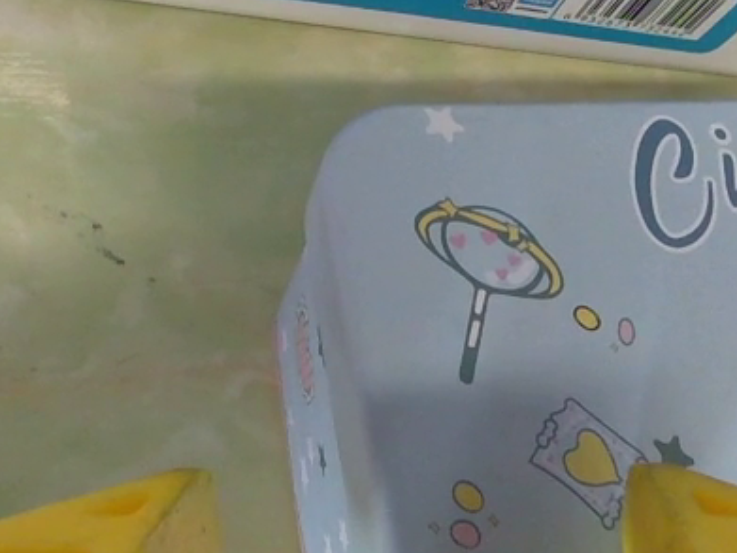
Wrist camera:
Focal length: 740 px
Depth to the surface at column 600, row 440, please.
9.7cm
Please tell me the depth of the surface at column 29, row 376 as seen from the camera.
15.4cm
If I'm looking through this camera, how far away is the surface at column 411, row 178?
10.3cm
Camera-to-surface at column 688, row 519 range?
7.5cm
